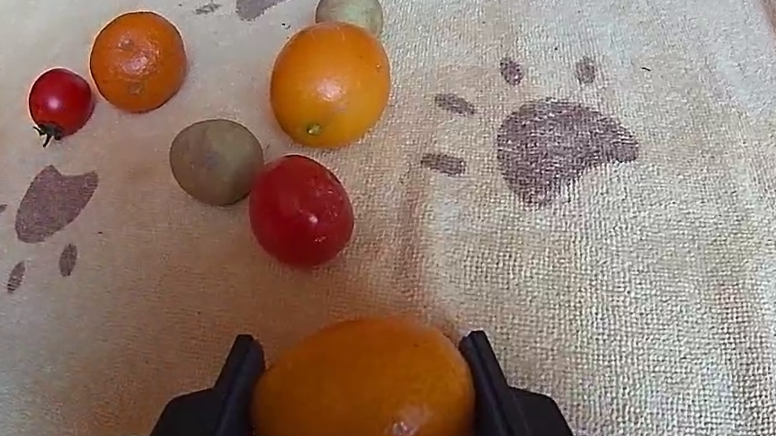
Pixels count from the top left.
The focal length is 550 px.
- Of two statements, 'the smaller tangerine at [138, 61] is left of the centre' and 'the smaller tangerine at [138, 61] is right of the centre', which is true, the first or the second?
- the first
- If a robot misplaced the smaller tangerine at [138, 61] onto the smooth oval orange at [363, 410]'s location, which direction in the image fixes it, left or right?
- left
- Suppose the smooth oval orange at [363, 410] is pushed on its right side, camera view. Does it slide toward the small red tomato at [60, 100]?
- yes
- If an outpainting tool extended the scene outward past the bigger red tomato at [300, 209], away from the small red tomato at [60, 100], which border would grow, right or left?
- right
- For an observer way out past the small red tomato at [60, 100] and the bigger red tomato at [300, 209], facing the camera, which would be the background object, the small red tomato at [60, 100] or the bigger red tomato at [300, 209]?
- the bigger red tomato
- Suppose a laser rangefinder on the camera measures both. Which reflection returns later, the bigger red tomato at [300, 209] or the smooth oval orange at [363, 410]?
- the bigger red tomato
